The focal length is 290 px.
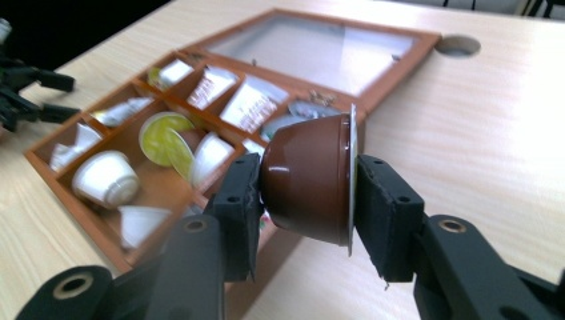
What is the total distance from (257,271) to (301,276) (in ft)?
0.13

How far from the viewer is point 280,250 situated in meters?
0.20

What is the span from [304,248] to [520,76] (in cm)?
28.2

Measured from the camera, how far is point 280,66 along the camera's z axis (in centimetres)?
37.7

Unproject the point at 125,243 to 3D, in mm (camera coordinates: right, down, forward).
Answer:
(-110, 59, 204)

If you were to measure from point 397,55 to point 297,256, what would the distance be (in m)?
0.27

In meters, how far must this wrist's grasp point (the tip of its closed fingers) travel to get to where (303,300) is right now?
0.13

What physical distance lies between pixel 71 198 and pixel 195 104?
0.461 feet

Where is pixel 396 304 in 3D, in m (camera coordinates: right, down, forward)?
(0.075, 0.095, 0.188)

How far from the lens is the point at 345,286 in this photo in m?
0.20

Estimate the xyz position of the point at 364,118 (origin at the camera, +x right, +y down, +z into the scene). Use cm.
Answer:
(6.5, -3.3, 22.9)

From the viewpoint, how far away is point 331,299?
0.20 metres

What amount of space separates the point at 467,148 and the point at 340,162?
0.22 meters

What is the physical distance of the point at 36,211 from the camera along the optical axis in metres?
0.30

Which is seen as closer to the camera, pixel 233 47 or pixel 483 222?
pixel 483 222

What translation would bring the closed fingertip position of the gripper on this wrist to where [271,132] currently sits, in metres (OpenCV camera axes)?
(-0.018, -0.029, 0.128)

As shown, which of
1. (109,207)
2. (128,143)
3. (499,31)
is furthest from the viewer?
(499,31)

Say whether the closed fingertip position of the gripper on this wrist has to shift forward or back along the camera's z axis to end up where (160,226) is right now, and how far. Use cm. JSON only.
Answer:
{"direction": "forward", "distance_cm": 8.6}

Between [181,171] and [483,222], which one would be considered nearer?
[483,222]

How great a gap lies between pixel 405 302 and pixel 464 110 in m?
0.19

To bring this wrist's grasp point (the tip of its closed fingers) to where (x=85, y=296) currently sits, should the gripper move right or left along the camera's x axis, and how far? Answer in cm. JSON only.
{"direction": "left", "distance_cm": 4.4}

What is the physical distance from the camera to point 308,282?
20.7cm

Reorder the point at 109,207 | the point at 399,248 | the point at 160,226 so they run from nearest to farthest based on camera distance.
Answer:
the point at 399,248 < the point at 160,226 < the point at 109,207

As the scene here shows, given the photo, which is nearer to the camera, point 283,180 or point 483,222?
point 283,180

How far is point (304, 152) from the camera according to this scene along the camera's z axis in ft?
0.29

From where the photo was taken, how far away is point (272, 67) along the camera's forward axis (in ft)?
1.24

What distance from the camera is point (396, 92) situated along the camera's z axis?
1.021 ft
